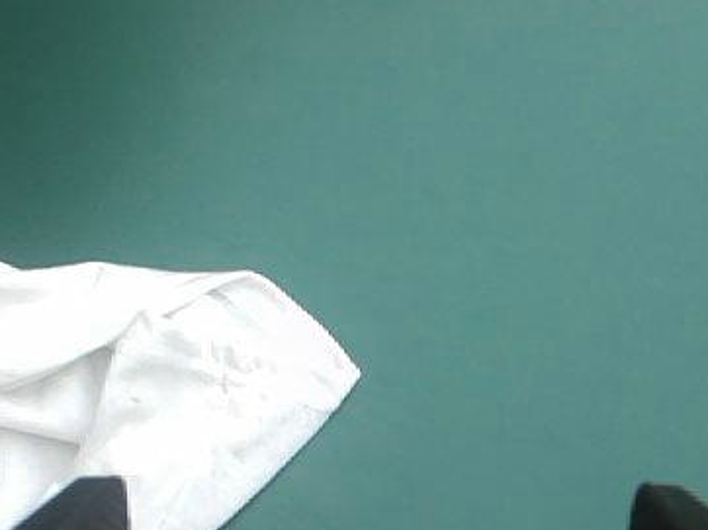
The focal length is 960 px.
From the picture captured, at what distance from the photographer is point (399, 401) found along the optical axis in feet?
1.376

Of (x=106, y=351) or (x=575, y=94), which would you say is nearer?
(x=106, y=351)

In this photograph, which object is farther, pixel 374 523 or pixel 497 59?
pixel 497 59

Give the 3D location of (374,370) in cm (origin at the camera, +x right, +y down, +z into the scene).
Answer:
(0.9, 4.7, 42.3)

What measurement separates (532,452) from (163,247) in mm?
187

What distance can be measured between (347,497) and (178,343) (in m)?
0.096

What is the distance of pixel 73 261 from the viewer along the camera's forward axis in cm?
42.5

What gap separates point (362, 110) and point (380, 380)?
0.137 metres

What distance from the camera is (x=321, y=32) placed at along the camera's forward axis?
0.489 m

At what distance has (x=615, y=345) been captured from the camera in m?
0.443

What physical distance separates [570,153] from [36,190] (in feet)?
0.832

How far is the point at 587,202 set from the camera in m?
0.471

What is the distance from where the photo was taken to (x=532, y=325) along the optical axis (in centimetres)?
44.2

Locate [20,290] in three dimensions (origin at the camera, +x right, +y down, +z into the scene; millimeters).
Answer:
(-139, 11, 408)

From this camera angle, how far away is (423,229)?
1.489 feet

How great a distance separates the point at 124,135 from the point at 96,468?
0.511 ft

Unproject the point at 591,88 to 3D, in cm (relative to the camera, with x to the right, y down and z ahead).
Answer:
(12.2, -9.0, 49.6)

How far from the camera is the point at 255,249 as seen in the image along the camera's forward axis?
1.439 feet

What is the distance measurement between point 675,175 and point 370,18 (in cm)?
17.2

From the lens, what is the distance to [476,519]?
15.90 inches
